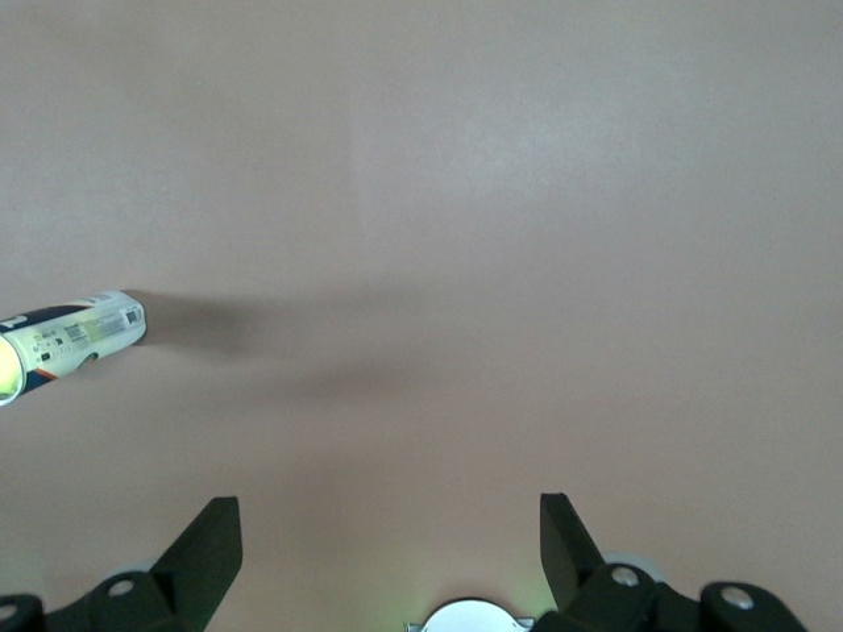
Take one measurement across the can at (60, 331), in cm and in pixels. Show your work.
Actual span ≈ 6.8 cm
Edge pixels: (49, 307), (77, 368)
Span in the image = √((77 - 49)² + (368 - 307)²) = 67 px
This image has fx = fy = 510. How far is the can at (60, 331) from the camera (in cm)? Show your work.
Distance from the camera = focal length · actual span / span in the image = 510 · 6.8 / 67 = 51.8 cm
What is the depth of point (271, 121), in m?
0.59
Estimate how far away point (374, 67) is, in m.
0.58
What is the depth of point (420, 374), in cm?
65.2
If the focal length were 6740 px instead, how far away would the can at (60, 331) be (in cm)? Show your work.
Distance from the camera = focal length · actual span / span in the image = 6740 · 6.8 / 67 = 684.1 cm
